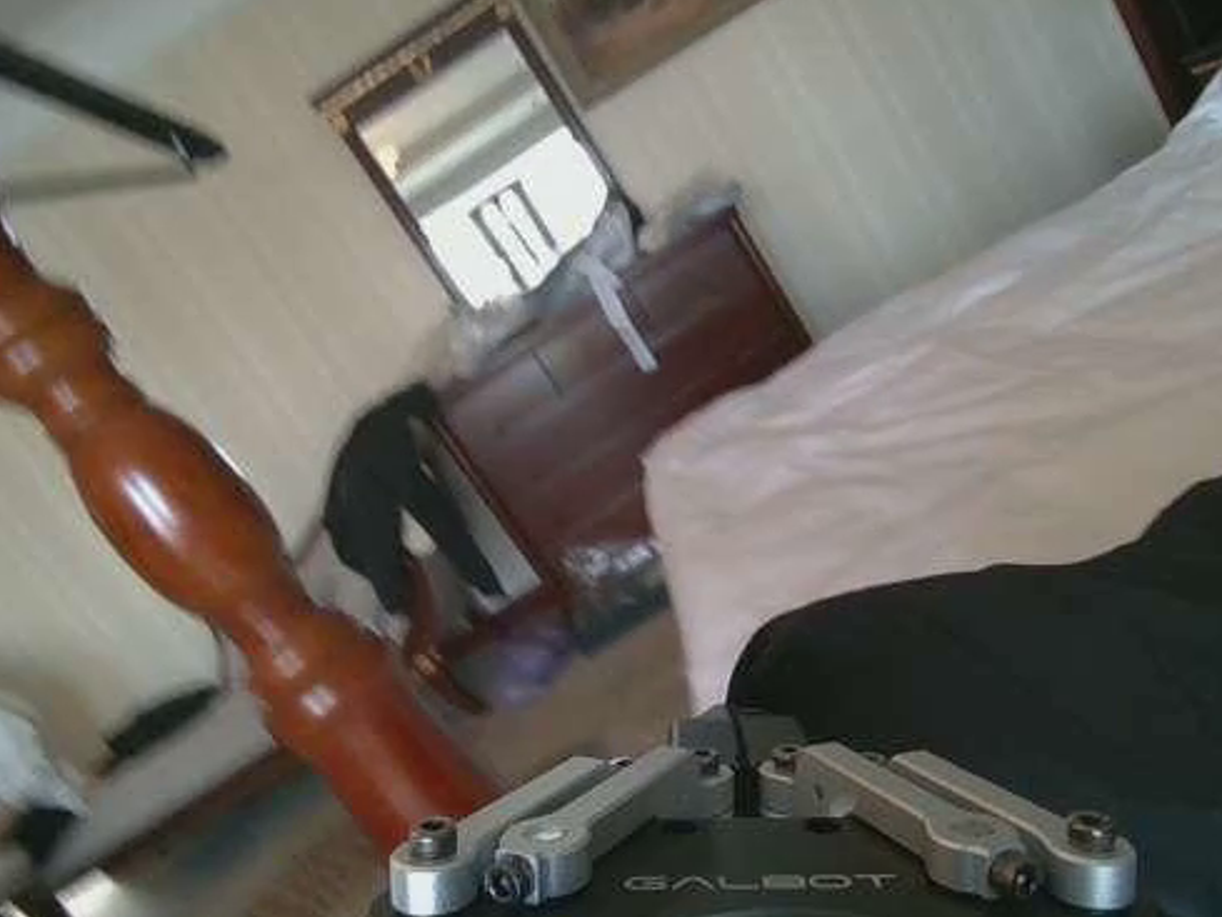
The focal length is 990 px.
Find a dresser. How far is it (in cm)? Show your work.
Pixel: (553, 426)
Edges: (487, 503), (789, 302)
Span in the image = √((789 − 487)² + (503 − 302)²) = 363 px
Actual span ≈ 115.8 cm
Distance = focal length × actual span / span in the image = 990 × 115.8 / 363 = 315.8 cm
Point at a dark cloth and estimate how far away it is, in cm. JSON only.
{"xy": [381, 480], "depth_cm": 280.1}
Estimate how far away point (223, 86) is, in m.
3.274
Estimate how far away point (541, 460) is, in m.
3.170
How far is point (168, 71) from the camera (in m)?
3.250
